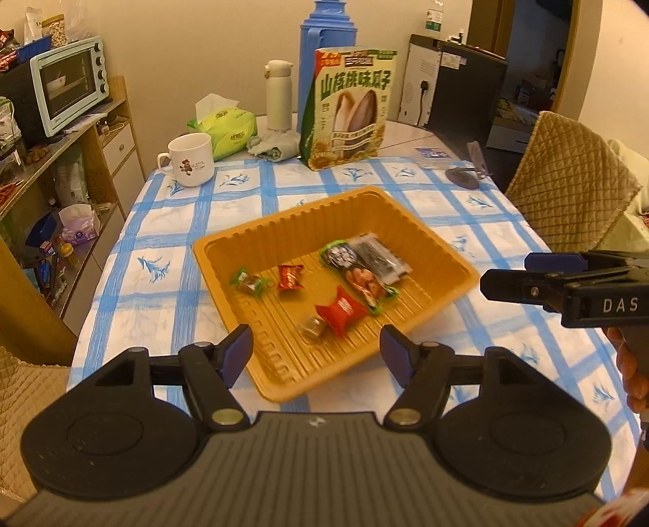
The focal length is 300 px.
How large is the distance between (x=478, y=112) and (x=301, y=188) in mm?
853

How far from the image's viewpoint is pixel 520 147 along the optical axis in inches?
110.94

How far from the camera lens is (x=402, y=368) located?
0.102 metres

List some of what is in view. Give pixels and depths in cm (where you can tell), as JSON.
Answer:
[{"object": "green-wrapped candy", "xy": [248, 282], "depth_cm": 35.8}, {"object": "clear-wrapped candy", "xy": [312, 326]}, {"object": "tall sunflower-seed bag", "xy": [351, 108], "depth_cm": 52.9}, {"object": "nut packet", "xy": [357, 276], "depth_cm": 36.2}, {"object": "white mug", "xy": [191, 160], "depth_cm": 48.8}, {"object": "red packet", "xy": [343, 310], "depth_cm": 31.8}]

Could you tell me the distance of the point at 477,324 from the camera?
346 mm

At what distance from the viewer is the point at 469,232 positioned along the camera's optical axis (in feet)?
1.576

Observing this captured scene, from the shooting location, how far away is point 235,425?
0.057m

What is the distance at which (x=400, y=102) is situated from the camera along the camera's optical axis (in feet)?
3.882

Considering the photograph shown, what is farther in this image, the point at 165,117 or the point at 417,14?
the point at 165,117

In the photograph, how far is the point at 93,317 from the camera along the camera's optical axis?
31.6 cm

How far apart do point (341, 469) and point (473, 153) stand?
0.666m

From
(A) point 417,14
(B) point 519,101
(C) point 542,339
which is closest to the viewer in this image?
(C) point 542,339

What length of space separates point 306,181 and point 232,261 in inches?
10.29

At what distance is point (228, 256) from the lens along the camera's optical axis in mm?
357

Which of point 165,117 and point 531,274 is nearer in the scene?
point 531,274

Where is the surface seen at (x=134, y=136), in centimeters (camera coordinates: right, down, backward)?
(-83.7, -55.2, -112.6)

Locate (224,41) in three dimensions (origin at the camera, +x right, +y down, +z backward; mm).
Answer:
(-364, -849, -934)

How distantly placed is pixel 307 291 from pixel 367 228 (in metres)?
0.143
